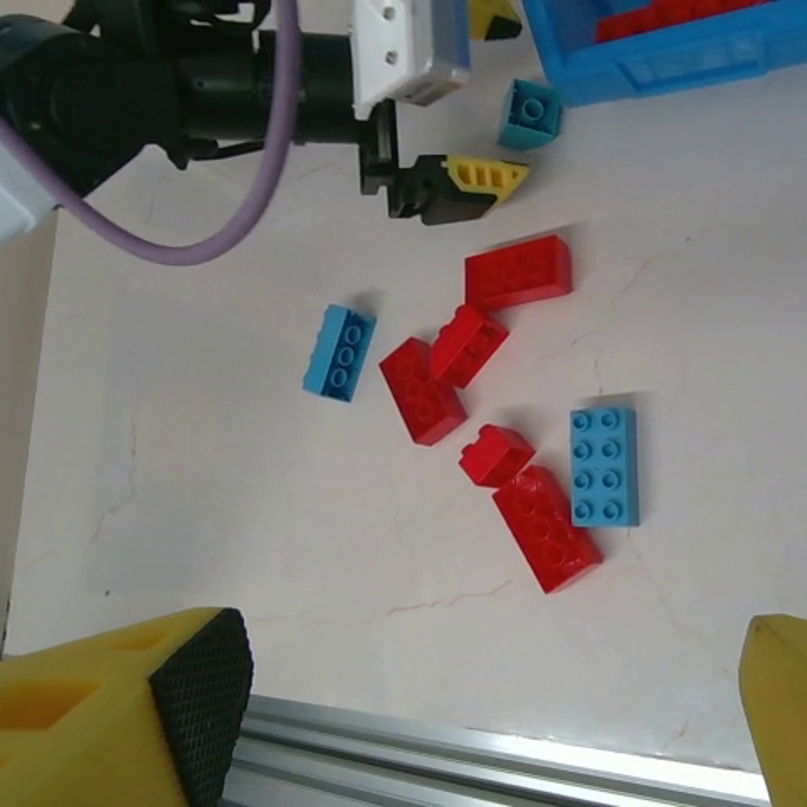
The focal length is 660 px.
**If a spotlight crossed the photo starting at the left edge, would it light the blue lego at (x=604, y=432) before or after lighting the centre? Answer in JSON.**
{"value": "after"}

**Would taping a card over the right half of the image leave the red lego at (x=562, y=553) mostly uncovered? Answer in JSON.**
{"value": "no"}

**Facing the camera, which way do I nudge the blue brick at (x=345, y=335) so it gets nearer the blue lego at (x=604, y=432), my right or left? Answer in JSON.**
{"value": "left"}

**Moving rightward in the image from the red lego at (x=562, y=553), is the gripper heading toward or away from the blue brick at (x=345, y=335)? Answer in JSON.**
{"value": "away from"}

